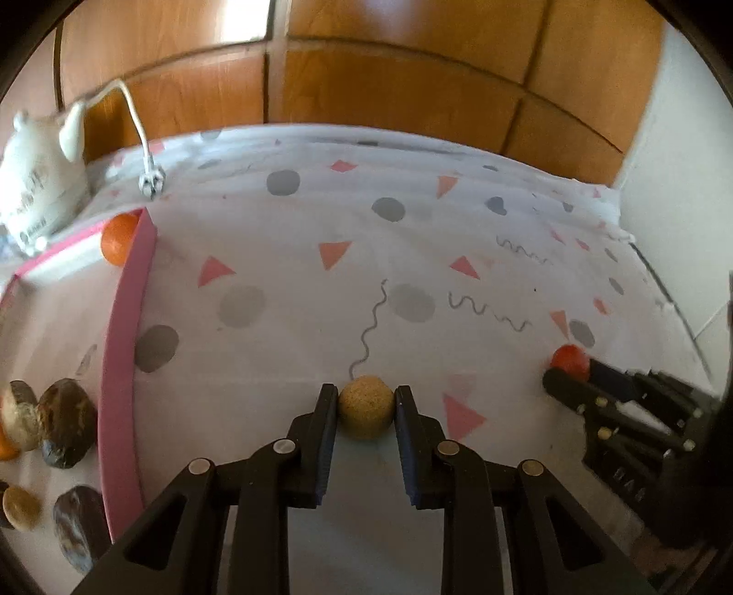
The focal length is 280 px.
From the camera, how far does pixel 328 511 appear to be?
94 millimetres

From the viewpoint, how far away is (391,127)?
341mm

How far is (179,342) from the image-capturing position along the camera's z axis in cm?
12.8

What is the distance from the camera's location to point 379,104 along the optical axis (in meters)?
0.31

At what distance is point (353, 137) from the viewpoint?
329mm

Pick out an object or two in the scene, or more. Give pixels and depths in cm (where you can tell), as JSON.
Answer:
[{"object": "white kettle", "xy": [39, 183]}, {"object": "red fruit", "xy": [569, 360], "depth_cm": 14.0}, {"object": "tan round fruit", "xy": [365, 406], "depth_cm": 10.7}, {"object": "pink tray", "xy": [124, 348], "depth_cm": 10.3}, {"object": "cord", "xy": [150, 181]}, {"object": "cloth-covered table", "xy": [412, 256], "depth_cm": 20.5}]

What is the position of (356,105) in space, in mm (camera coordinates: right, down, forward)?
(-11, -296, 308)

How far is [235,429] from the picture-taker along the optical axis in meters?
0.11

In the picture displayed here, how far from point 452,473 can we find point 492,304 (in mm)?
146

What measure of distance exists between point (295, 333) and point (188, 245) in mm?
116

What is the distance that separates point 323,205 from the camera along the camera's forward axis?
226 millimetres

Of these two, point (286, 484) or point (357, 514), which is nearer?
point (286, 484)

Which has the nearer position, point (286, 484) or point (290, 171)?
point (286, 484)

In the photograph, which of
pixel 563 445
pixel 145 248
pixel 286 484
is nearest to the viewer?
pixel 286 484

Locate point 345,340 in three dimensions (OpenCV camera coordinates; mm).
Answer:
(-10, 12, 149)

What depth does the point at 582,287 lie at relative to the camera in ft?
0.74

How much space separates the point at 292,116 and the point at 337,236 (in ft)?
0.83

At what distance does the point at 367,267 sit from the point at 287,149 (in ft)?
0.71
